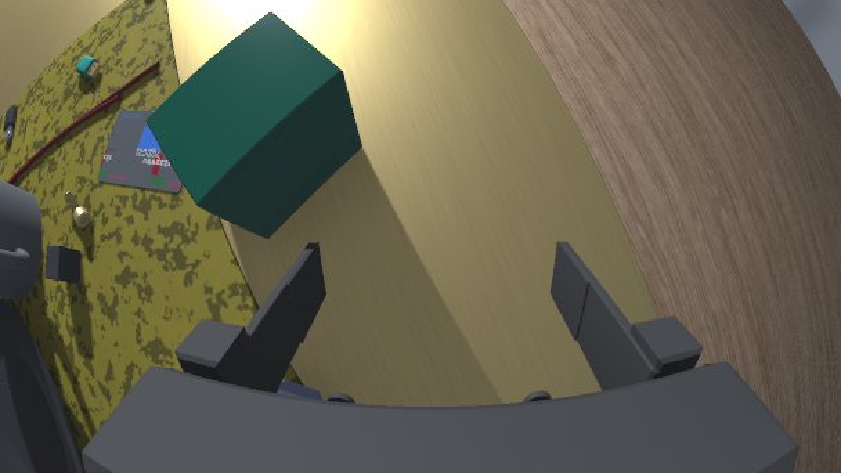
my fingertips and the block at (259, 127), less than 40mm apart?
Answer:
nope
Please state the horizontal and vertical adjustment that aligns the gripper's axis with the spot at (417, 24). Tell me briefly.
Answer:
Move the gripper 14mm left and 111mm up.
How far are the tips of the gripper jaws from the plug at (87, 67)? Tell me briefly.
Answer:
Around 328mm, I'd say.
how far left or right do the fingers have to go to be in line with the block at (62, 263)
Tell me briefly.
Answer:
About 242mm left, I think.
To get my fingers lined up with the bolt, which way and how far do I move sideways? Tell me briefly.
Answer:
My estimate is 237mm left.
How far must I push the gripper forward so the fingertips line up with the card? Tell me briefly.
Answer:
60mm.
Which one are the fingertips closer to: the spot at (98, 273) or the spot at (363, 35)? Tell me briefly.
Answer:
The spot at (363, 35), it's closer.
